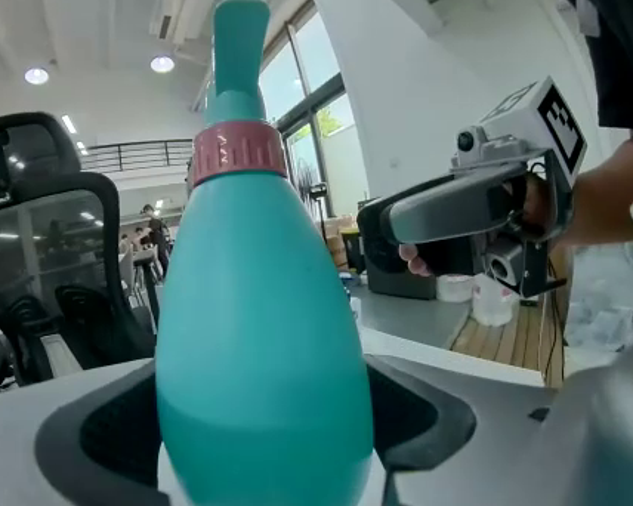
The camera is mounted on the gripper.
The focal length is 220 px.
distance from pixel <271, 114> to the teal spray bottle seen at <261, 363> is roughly 4.908m
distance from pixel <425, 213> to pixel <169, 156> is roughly 6.249m
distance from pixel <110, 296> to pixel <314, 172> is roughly 3.641m
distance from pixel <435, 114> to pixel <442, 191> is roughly 2.521m
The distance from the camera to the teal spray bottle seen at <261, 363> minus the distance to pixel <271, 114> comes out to -3.936m.
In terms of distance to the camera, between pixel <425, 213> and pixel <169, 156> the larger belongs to pixel <169, 156>.
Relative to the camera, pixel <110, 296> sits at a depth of 0.421m.
